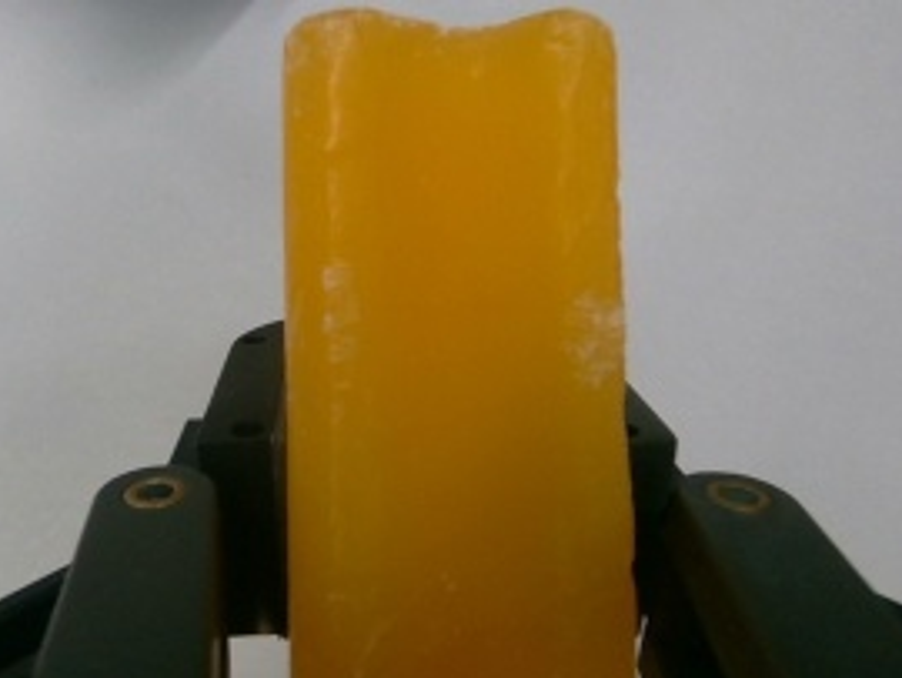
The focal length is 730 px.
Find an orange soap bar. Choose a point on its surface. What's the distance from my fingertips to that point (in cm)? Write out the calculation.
Where the fingertips would meet: at (422, 414), depth ≈ 11.2 cm
Orange soap bar: at (462, 495), depth ≈ 7.3 cm
Forward = object depth - fingertip depth = 7.3 - 11.2 = -3.9 cm
Right of the fingertips ≈ 0.1 cm
Down from the fingertips ≈ 0.8 cm
Distance = sqrt(forward^2 + right^2 + down^2) = sqrt((-3.9)^2 + 0.1^2 + 0.8^2) = 4.0 cm
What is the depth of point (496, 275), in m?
0.072
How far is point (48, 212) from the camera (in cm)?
20.3
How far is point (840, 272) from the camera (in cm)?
19.4
